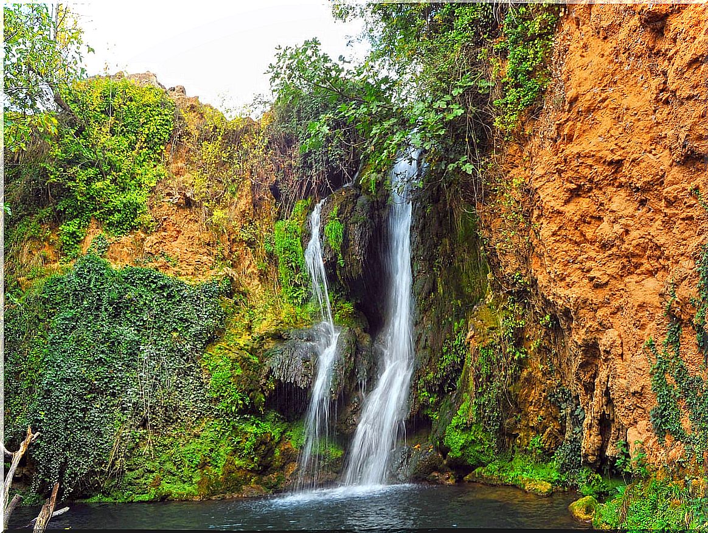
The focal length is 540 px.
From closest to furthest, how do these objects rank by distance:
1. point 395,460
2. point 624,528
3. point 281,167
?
point 624,528
point 395,460
point 281,167

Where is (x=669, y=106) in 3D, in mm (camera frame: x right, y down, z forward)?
(4147, -2095, 7121)

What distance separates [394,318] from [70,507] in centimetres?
804

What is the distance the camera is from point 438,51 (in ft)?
35.4

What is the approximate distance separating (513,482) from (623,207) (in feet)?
18.0

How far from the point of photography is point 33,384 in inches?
454

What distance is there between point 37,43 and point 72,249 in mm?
4622

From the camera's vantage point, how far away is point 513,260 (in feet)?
33.0

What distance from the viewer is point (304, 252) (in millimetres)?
15156

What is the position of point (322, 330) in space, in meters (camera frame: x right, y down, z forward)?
(-0.78, 1.59, 13.57)

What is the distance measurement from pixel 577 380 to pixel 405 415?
163 inches

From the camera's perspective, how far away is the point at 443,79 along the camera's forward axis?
10.2 metres

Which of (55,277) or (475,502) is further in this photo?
(55,277)

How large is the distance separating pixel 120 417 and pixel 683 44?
1187 cm

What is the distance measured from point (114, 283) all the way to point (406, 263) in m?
7.05

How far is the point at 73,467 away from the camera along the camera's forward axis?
10836 mm

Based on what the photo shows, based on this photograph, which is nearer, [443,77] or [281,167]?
[443,77]

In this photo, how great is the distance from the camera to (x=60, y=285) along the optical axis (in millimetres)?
12391

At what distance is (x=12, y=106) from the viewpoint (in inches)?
470

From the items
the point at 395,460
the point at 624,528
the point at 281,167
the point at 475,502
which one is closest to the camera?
the point at 624,528

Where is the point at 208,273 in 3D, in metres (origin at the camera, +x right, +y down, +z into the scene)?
(-3.62, 0.17, 13.55)

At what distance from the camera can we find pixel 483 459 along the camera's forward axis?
1068cm

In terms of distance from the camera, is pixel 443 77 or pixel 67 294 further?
pixel 67 294
